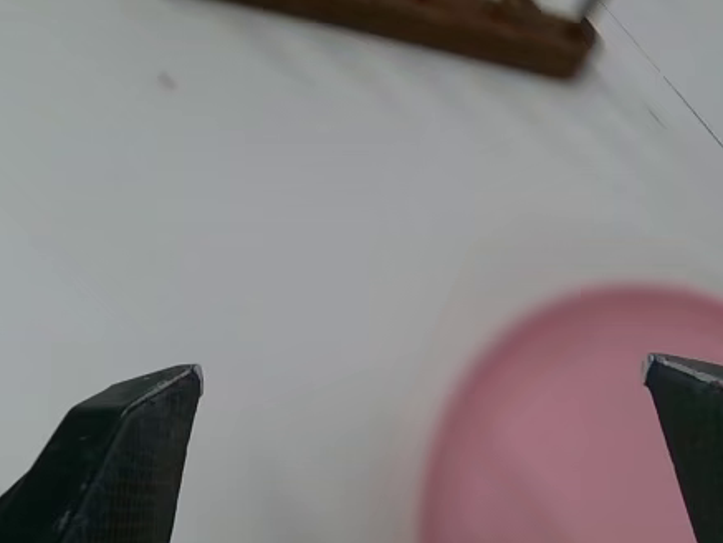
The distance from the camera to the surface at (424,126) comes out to 28.9 cm.
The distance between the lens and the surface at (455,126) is 29.3 cm.
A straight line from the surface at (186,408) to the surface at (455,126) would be 22.5 cm long.
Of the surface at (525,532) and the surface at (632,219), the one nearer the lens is the surface at (525,532).
